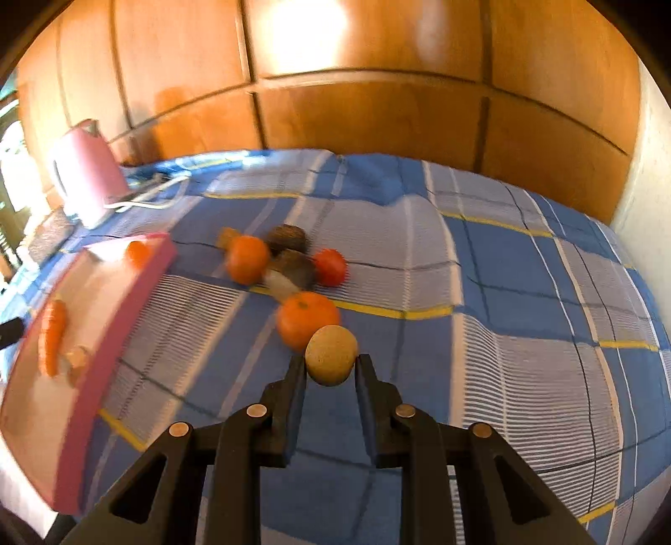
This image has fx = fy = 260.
The real-world distance between pixel (358, 152) and pixel (221, 151) is approximately twenty-seven centimetres.
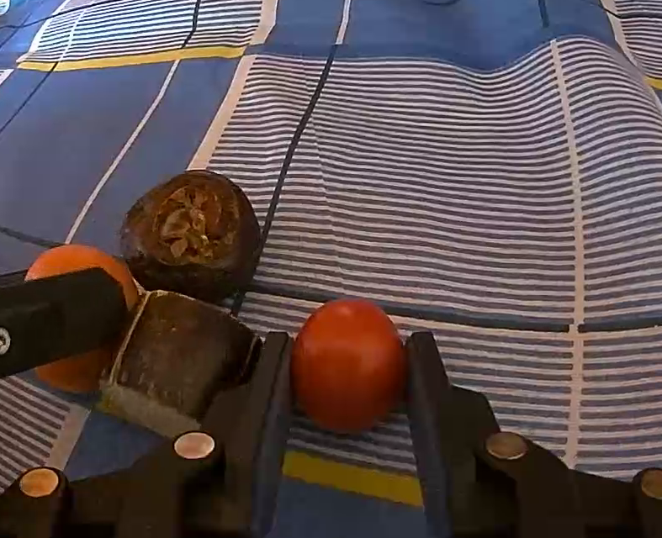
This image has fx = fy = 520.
The real-world distance between pixel (362, 329) and pixel (638, 403) is approximately seven centimetres.
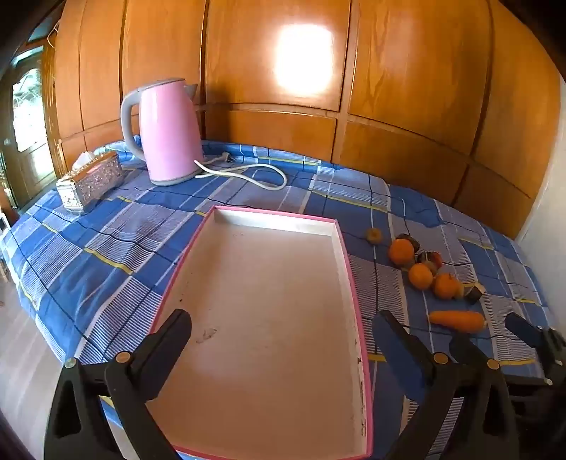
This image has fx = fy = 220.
The real-world distance between pixel (259, 155) and pixel (97, 252) is approximately forty-five centimetres.
